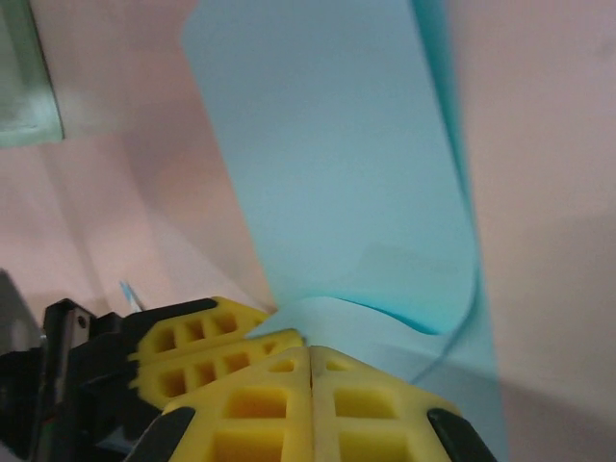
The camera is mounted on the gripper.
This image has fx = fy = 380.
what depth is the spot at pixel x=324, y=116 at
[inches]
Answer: 4.4 inches.
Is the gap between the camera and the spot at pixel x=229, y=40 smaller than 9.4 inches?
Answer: Yes.
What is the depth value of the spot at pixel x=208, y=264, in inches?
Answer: 8.8 inches.
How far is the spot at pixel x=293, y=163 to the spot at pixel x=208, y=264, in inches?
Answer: 4.5 inches.
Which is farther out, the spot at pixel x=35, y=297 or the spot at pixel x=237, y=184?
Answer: The spot at pixel x=35, y=297.
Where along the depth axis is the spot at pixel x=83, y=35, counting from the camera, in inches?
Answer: 11.1 inches.
